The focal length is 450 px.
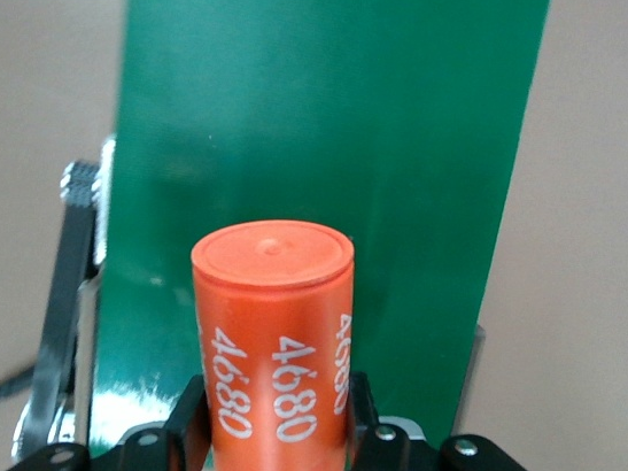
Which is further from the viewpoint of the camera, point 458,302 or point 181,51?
point 458,302

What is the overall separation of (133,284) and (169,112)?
0.065 m

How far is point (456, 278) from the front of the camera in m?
0.177

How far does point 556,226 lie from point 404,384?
14.1 cm

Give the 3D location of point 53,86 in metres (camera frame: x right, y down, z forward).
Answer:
(-0.126, -0.072, 0.210)

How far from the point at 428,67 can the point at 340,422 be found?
0.410ft

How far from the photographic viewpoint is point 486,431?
278mm

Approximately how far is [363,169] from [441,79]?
43mm

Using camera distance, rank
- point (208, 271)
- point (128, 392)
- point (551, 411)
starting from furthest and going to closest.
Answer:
point (551, 411) > point (128, 392) > point (208, 271)

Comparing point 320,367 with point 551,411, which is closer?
point 320,367

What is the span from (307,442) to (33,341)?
7.04 inches

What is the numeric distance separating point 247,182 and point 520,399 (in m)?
0.225

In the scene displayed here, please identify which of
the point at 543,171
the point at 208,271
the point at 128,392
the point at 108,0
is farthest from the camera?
the point at 543,171

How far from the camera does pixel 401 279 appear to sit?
0.176 meters

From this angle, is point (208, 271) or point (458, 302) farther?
point (458, 302)

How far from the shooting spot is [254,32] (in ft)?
0.499

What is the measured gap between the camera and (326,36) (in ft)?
0.507

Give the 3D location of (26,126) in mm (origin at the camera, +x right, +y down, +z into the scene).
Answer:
(-140, -53, 212)

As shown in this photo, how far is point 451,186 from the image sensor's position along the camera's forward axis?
0.170 meters

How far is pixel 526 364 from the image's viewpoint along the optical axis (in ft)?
0.893

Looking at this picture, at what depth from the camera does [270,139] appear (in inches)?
6.29

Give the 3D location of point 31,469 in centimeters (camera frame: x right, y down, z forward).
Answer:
(-6.5, 5.4, 10.1)

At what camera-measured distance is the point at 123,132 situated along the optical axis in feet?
0.505
